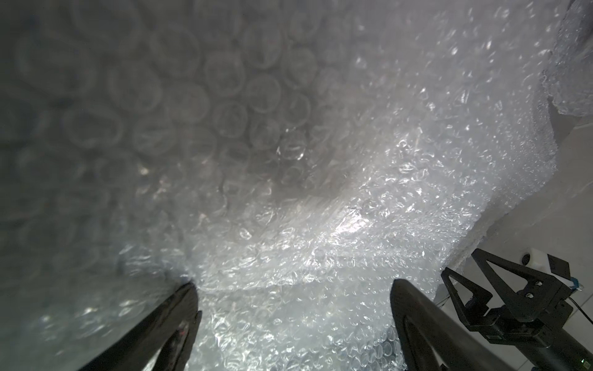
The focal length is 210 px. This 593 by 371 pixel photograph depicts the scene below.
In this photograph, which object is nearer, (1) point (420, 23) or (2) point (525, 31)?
(1) point (420, 23)

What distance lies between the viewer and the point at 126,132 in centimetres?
5.5

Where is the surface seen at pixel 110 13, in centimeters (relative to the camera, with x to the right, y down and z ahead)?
(-4.0, -3.4, 4.5)

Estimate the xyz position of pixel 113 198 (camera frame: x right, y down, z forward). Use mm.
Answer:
(-53, 5, 61)

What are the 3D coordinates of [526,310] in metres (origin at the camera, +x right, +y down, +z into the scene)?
(0.273, 0.143, 0.243)

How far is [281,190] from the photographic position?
9.0 centimetres

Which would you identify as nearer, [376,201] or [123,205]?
[123,205]

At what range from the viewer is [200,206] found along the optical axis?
0.07 m

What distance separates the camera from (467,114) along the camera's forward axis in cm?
13.3

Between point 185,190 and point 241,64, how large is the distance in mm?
42

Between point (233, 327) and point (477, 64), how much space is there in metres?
0.19

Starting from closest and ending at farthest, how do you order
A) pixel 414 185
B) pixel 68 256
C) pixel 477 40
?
pixel 68 256 → pixel 477 40 → pixel 414 185

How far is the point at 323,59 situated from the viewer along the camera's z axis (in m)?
0.07

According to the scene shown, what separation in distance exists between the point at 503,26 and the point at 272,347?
0.747 feet

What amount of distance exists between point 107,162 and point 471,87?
0.575 ft

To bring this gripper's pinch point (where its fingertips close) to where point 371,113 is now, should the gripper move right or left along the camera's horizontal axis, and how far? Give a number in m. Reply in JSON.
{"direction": "right", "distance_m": 0.034}

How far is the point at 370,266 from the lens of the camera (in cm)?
16.7

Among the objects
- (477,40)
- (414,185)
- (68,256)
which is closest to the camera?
(68,256)

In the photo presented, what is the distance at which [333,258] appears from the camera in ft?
0.44

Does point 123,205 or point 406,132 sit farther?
point 406,132

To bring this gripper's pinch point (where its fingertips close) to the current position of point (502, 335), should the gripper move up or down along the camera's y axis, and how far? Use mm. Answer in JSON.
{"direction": "down", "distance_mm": 148}

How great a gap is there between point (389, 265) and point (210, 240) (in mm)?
160

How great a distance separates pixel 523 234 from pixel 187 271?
797 millimetres

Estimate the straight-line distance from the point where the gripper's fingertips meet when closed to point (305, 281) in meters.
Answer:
0.04

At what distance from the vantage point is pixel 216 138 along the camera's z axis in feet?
0.22

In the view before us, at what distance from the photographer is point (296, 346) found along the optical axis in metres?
0.16

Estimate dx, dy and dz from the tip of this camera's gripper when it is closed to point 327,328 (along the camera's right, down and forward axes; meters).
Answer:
(0.026, 0.064, 0.077)
